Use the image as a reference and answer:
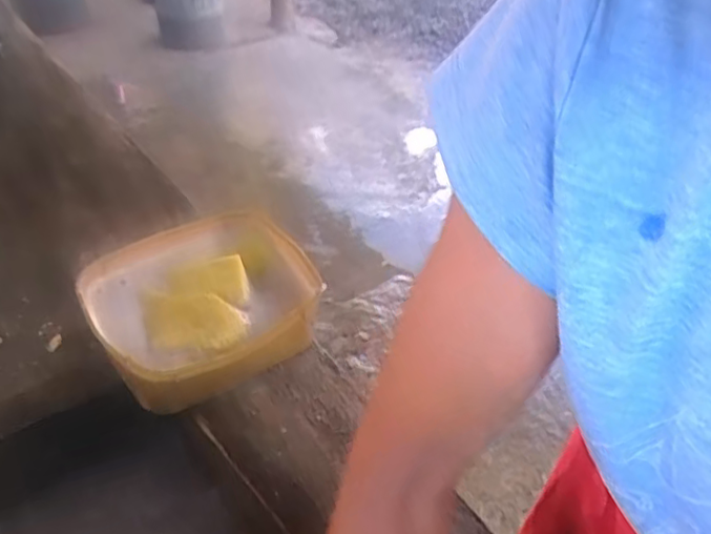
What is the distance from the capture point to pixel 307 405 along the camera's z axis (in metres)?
0.611

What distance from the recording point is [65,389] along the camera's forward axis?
62.0cm

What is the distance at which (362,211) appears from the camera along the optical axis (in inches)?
83.41

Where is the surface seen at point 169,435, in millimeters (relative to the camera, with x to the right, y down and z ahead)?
(-181, 164, 656)

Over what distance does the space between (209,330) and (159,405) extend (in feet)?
0.251

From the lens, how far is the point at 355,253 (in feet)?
6.330

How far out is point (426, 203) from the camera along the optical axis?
7.035 feet

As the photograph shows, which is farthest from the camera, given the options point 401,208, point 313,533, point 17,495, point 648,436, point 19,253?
point 401,208

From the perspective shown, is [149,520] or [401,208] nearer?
[149,520]

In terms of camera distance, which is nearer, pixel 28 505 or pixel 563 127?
pixel 563 127

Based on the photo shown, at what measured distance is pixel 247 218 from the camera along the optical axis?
2.271ft

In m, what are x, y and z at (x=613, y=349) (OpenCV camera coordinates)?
(0.096, 0.031, 0.251)

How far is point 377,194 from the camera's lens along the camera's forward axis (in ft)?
7.191

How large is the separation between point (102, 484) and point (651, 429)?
20.53 inches

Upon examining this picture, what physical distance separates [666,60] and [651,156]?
0.029 meters

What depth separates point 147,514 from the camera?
0.621 m

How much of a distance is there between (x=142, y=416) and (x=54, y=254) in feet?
0.764

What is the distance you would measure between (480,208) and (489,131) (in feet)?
0.097

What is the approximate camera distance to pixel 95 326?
0.591 m

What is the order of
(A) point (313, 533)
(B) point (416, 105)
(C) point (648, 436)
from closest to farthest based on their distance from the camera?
(C) point (648, 436)
(A) point (313, 533)
(B) point (416, 105)

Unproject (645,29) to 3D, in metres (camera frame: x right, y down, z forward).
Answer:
(0.087, -0.071, 0.202)

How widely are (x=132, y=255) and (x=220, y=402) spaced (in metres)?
0.168

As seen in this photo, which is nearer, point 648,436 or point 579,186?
point 579,186
